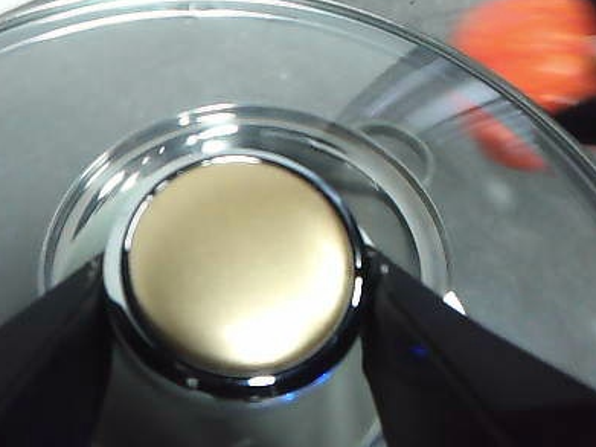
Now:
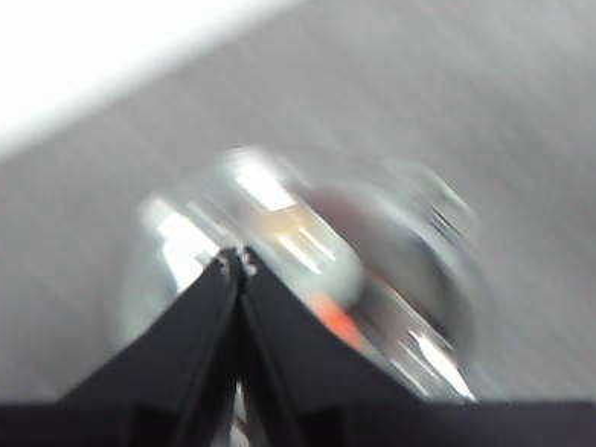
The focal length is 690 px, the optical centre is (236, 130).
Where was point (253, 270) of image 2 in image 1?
on the gripper
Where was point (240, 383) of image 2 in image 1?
on the gripper
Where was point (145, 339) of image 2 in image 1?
on the gripper
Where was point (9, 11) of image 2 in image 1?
out of view
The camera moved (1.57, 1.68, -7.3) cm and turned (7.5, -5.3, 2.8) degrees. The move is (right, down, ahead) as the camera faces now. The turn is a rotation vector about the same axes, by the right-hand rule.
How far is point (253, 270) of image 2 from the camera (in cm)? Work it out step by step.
In image 1: it moves with the camera, so can't triangulate
Estimated depth ~ 12.1 cm
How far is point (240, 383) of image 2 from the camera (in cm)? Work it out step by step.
In image 1: it moves with the camera, so can't triangulate
Estimated depth ~ 11.9 cm
